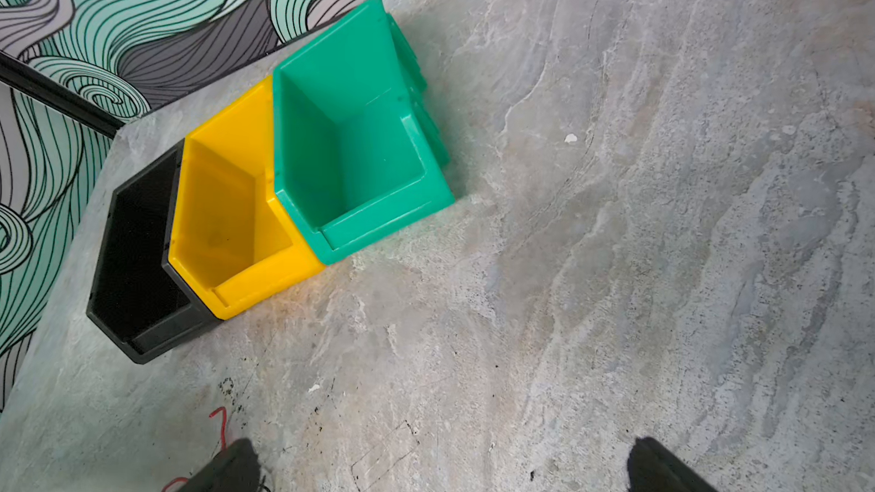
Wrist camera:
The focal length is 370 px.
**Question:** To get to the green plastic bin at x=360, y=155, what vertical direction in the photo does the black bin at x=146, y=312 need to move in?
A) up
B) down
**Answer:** A)

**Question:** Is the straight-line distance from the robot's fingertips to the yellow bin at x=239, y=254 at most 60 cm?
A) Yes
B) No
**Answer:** A)

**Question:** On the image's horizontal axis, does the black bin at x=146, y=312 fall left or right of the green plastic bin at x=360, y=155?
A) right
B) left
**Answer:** B)

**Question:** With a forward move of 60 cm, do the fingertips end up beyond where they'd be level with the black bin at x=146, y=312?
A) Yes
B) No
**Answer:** A)

